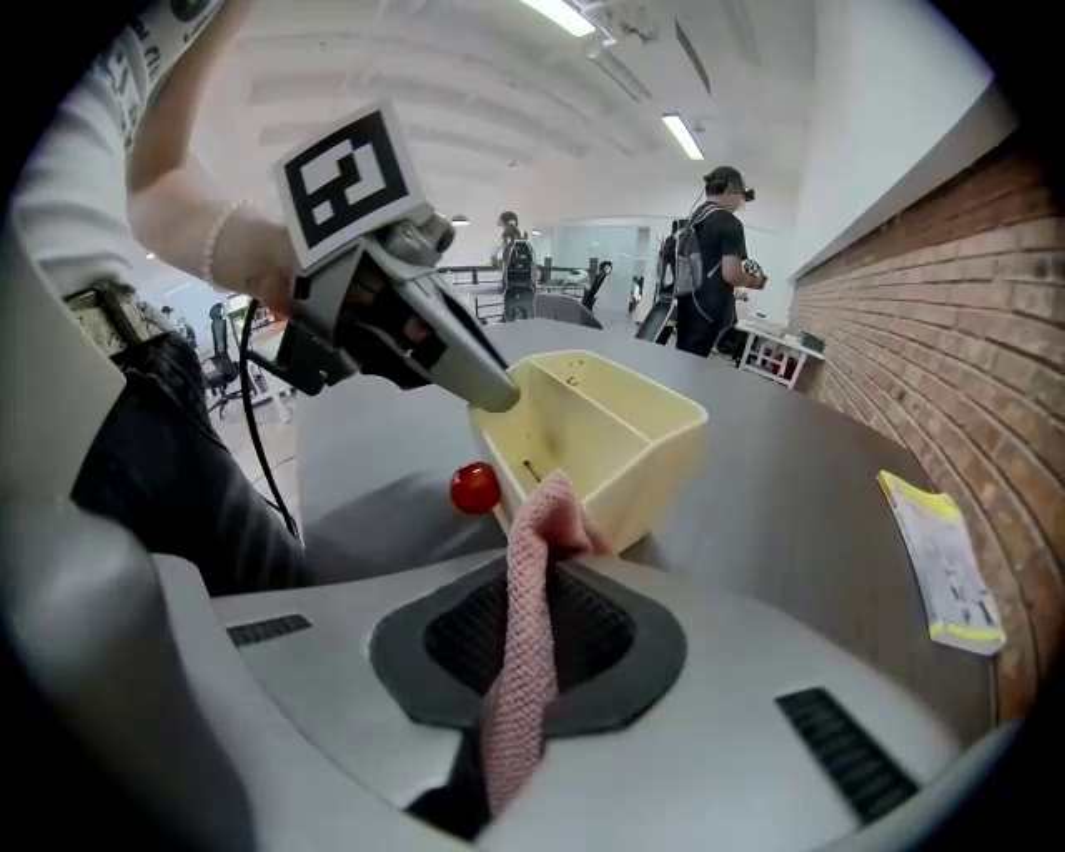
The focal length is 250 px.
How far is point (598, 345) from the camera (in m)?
0.619
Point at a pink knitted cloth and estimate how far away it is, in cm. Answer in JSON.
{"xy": [553, 520], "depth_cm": 9.6}
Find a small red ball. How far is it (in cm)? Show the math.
Pixel: (475, 493)
Edges: (466, 467), (482, 513)
Apparent span = sqrt((482 - 466)^2 + (513 - 467)^2) = 49 px
Real span: about 3.0 cm
Distance from the camera = focal length * real span / apparent span = 250 * 3.0 / 49 = 15.3 cm
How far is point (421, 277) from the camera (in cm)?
12.4
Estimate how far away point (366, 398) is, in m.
0.352
